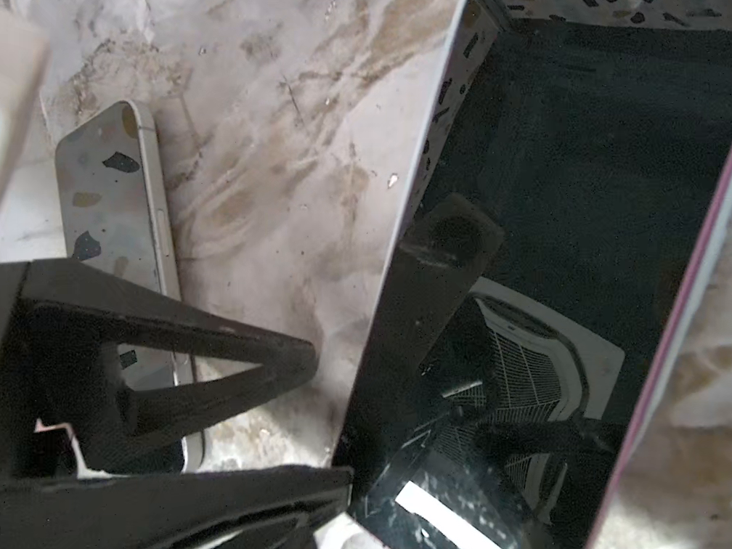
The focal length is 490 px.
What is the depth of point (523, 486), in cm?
12.2
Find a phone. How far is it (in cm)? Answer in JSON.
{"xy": [613, 60], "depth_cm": 11.6}
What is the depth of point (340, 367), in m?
0.162
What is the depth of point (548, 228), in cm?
12.3
